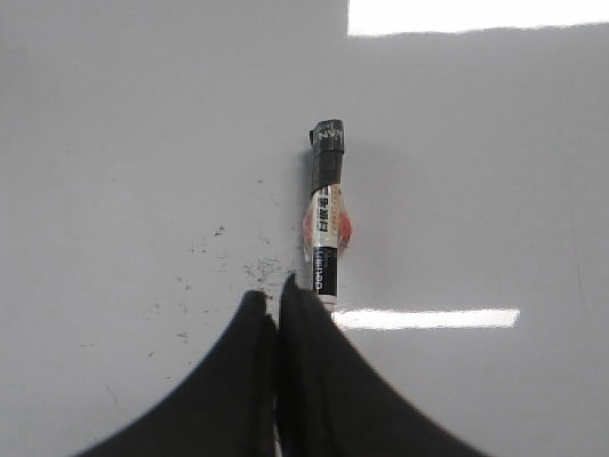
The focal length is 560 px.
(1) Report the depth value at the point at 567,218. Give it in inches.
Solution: 14.1 in
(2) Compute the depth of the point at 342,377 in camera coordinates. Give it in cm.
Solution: 8.0 cm
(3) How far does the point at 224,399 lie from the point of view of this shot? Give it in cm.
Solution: 7.2 cm
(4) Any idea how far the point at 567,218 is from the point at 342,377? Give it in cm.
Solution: 32.0 cm
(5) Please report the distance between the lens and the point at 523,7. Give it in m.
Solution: 0.387 m
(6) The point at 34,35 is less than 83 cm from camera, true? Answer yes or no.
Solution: Yes
